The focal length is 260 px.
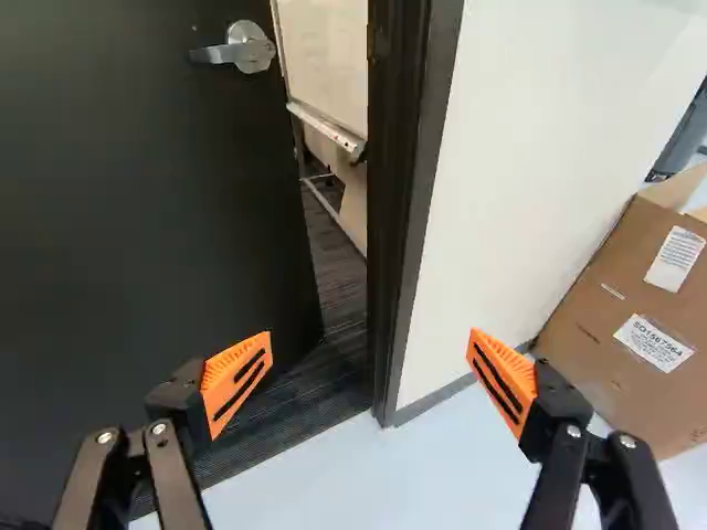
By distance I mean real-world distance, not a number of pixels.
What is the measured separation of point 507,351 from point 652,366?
95.2 centimetres

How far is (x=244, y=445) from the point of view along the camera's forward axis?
2.872ft

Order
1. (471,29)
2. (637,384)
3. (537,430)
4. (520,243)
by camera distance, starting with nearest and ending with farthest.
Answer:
(537,430)
(471,29)
(520,243)
(637,384)

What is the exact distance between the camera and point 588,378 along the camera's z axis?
905 mm

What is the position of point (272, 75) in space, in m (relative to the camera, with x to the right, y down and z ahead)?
(-0.192, -0.426, 0.555)

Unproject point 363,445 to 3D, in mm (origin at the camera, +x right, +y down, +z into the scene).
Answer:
(3, 557, 865)

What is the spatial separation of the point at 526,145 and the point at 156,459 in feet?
1.732

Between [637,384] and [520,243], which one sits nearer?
[520,243]

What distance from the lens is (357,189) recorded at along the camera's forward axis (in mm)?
1606

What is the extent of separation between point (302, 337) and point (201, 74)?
0.848 meters

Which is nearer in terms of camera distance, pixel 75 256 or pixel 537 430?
pixel 537 430

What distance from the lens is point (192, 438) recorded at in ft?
0.362

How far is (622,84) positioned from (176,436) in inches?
27.64

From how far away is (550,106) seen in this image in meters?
0.380

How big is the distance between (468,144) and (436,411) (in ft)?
2.943

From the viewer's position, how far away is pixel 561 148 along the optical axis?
447 mm

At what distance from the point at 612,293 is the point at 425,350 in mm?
599

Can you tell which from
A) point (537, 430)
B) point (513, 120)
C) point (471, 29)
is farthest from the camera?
point (513, 120)

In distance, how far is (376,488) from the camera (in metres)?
0.778

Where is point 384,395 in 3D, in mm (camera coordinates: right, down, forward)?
(63, 345, 761)

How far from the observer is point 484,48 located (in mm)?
290

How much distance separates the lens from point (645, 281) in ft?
2.259

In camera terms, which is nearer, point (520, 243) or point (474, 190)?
point (474, 190)
